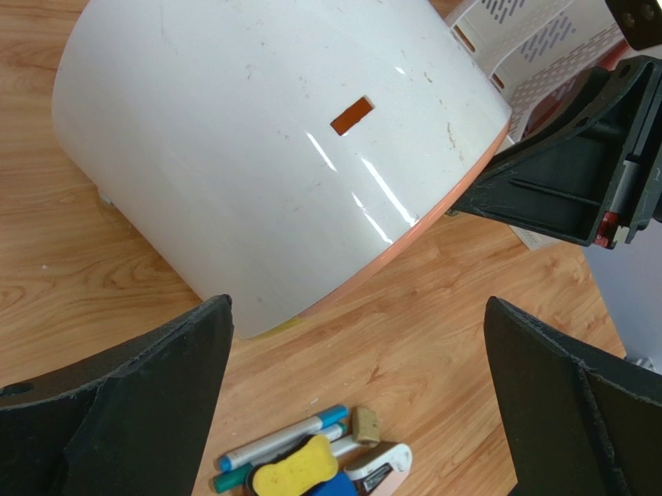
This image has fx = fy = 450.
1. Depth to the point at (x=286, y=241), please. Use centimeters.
Its depth is about 21.1 cm.
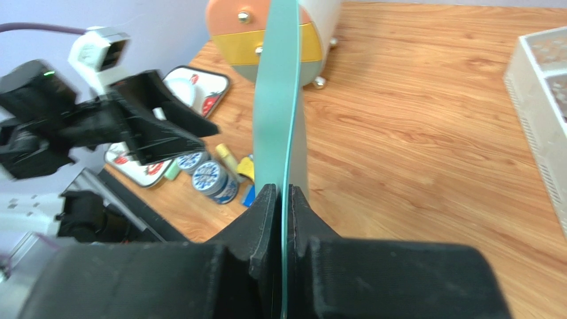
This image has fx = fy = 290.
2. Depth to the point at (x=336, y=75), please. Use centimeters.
Its depth is about 63.2 cm.
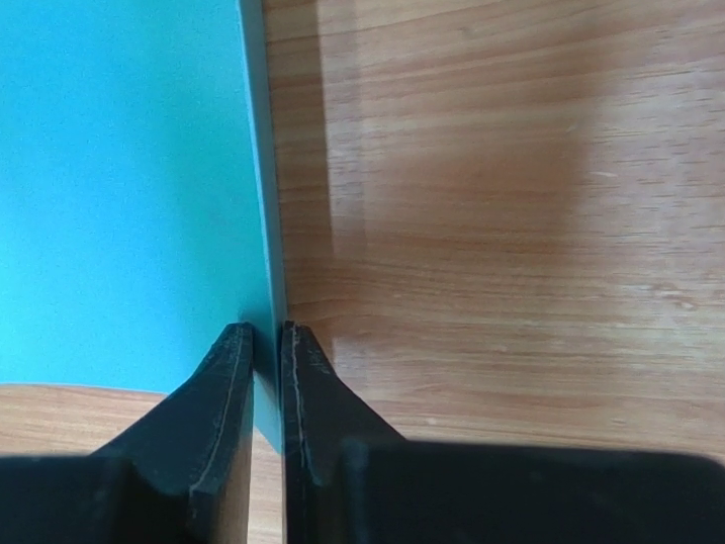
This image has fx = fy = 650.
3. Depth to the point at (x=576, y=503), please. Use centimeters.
Its depth is about 3.4 cm.
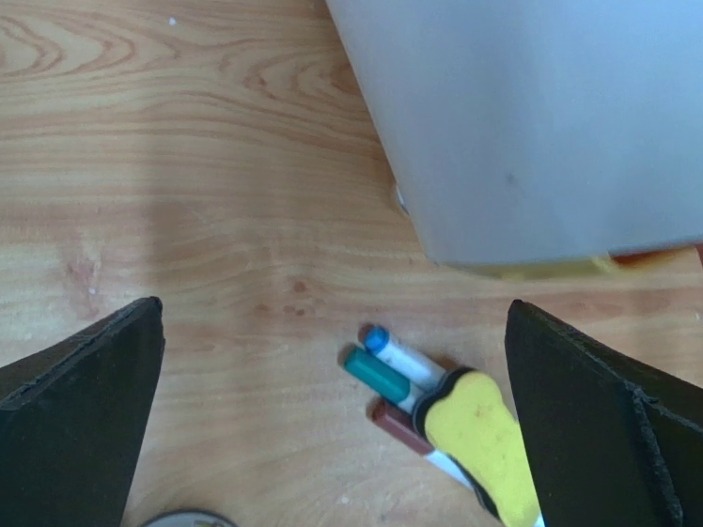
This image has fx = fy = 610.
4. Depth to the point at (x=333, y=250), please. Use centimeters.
Its depth is about 27.7 cm.
